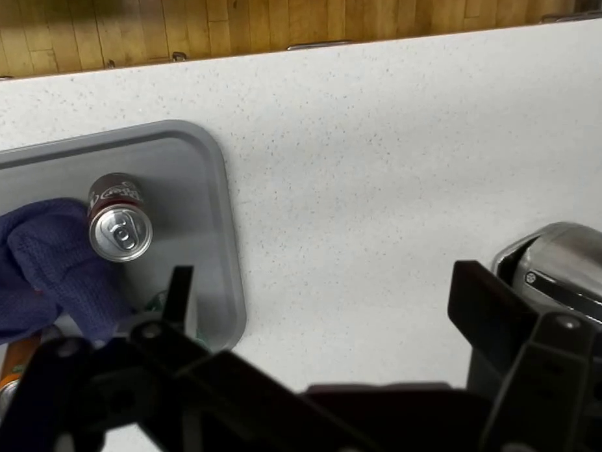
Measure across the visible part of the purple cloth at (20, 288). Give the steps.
Real size ~ 13.1 cm
Opposite edges: (8, 213), (28, 335)
Size in pixels = sqrt((28 - 8)**2 + (335 - 213)**2) = 124 px
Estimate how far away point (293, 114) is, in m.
0.53
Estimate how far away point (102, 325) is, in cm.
44.5
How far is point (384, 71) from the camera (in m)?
0.54
